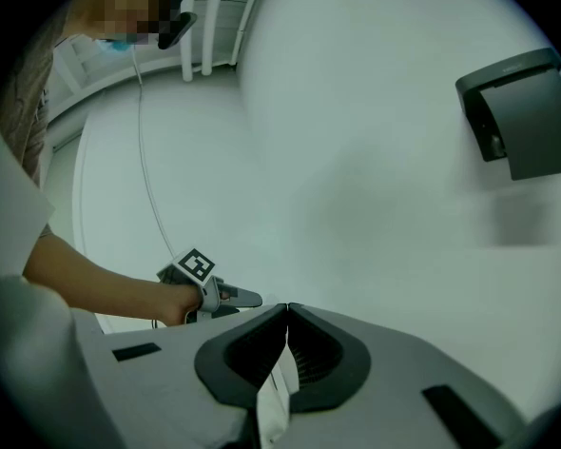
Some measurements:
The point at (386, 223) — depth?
31.3cm
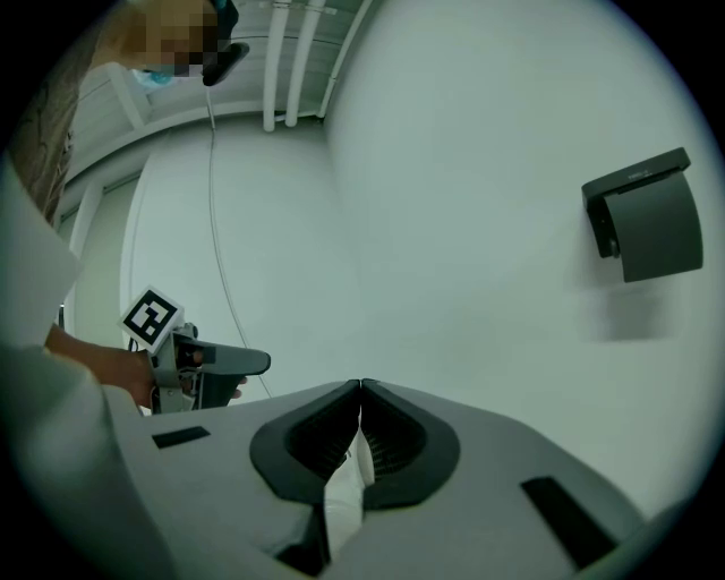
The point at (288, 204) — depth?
101.8cm
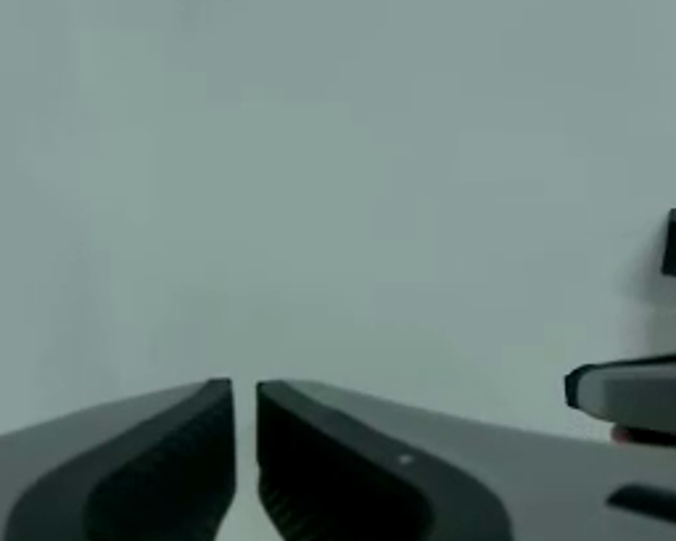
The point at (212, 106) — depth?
87.1cm
